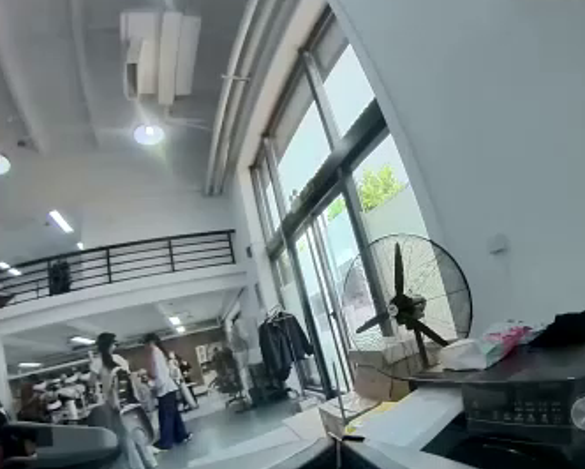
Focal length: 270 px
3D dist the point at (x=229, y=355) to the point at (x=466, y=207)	5298 mm
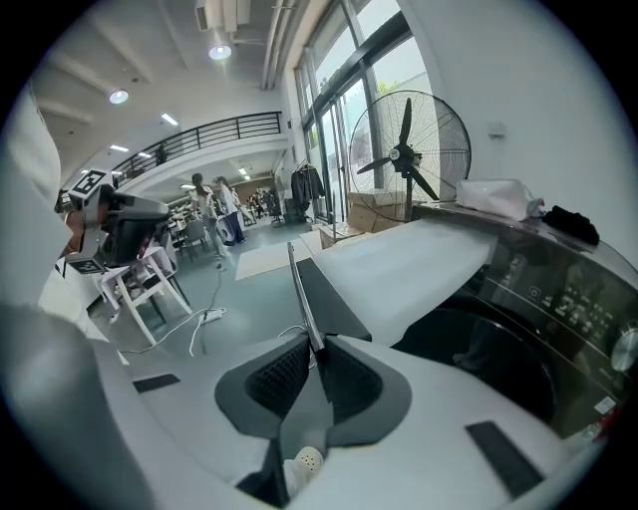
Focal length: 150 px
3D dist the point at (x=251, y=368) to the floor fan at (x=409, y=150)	1085 mm
